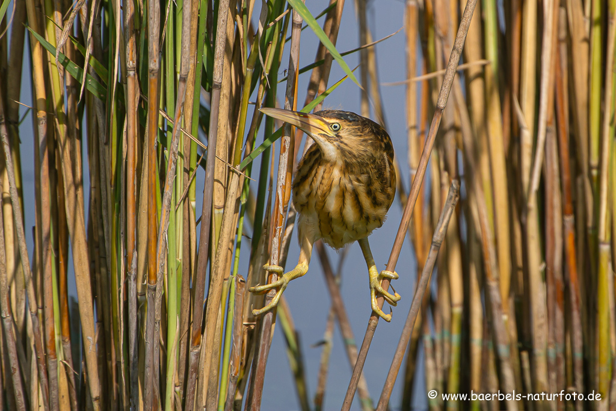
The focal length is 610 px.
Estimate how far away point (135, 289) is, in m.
0.426
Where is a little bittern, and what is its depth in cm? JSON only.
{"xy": [339, 191], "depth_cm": 52.8}
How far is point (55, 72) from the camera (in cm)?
44.8
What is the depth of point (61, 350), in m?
0.479
